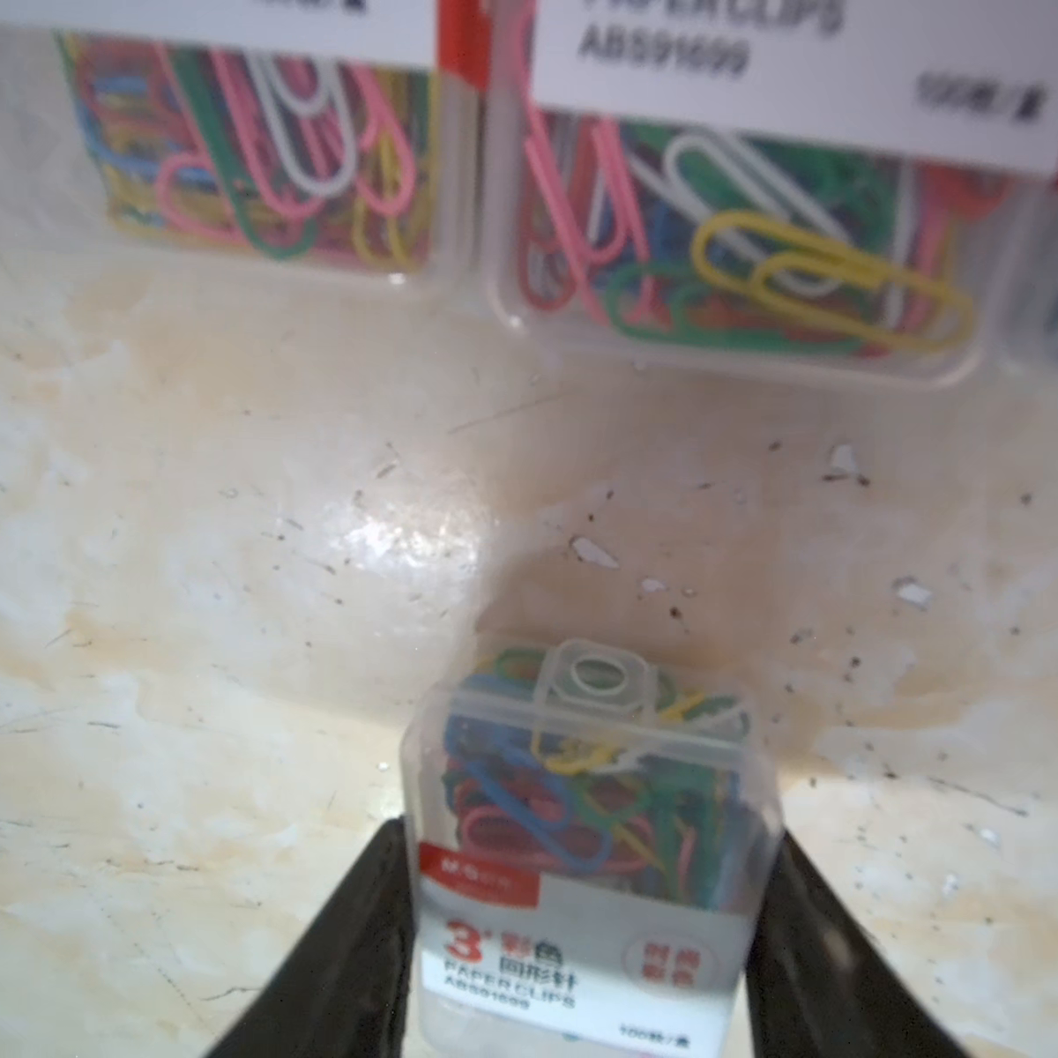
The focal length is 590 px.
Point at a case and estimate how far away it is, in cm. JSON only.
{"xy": [588, 780], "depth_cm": 7.8}
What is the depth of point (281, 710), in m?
0.114
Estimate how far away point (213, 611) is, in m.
0.107
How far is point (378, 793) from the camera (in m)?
0.120
